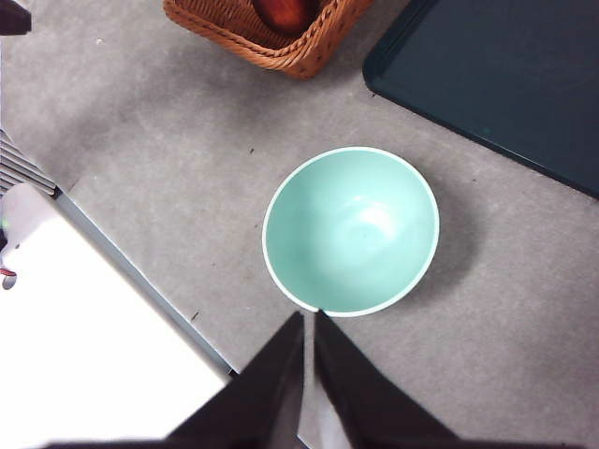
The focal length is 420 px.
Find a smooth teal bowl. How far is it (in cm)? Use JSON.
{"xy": [350, 229], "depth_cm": 33.7}
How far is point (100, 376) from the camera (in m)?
0.365
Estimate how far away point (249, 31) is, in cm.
44.3
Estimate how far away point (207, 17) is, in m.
0.444
